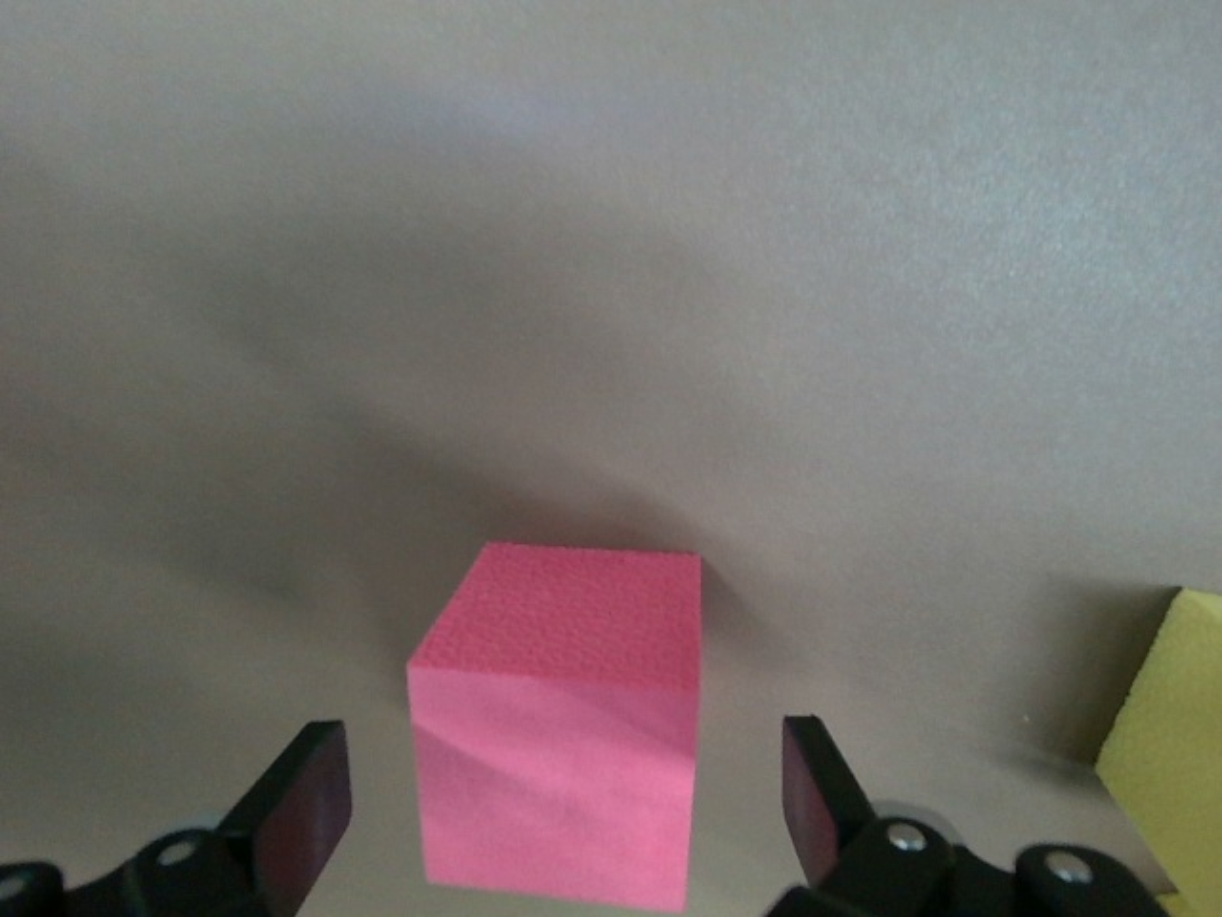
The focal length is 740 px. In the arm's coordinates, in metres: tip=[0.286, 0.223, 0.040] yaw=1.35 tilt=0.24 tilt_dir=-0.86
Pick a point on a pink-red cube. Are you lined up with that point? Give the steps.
Pink-red cube: pixel (560, 723)
Going straight down, the gripper lands at: (567, 730)
Offset right in the image: about 0.001 m
Offset up in the image: about 0.013 m
Image right, in the arm's axes = (cos(yaw), sin(yaw)) = (cos(1.35), sin(1.35)) = (0.219, 0.976)
Image up, in the arm's axes = (-sin(yaw), cos(yaw)) = (-0.976, 0.219)
Move = offset right * image right + offset up * image up = 0.001 * (0.219, 0.976) + 0.013 * (-0.976, 0.219) = (-0.012, 0.004) m
Goal = tip + move = (0.286, 0.223) + (-0.012, 0.004) = (0.274, 0.227) m
Distance to move = sqrt((-0.012)^2 + 0.004^2) = 0.013 m
Lined up (within 0.02 m)? 0.013 < 0.02, so yes
